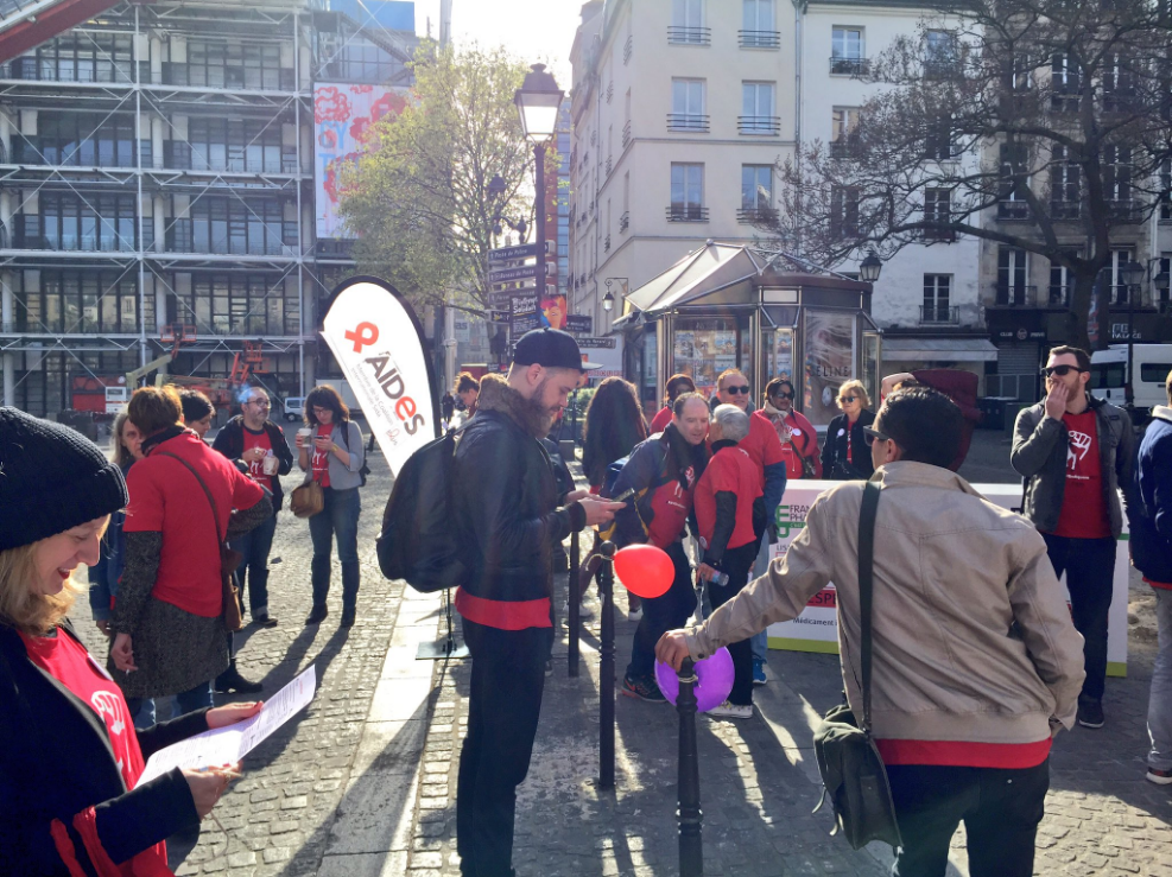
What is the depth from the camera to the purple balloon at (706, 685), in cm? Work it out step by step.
Opposite edges: (655, 676), (735, 676)
Real span across the line of sight ≈ 32.2 cm
Span in pixels = 735 − 655 = 80 px
Focal length ≈ 900 px
Depth = focal length × real span ÷ span in pixels = 900 × 32.2 ÷ 80 = 362.3 cm
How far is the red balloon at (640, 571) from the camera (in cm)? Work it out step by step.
Opposite edges: (614, 570), (674, 570)
Real span across the line of sight ≈ 19.5 cm
Span in pixels = 674 − 614 = 60 px
Depth = focal length × real span ÷ span in pixels = 900 × 19.5 ÷ 60 = 292.5 cm
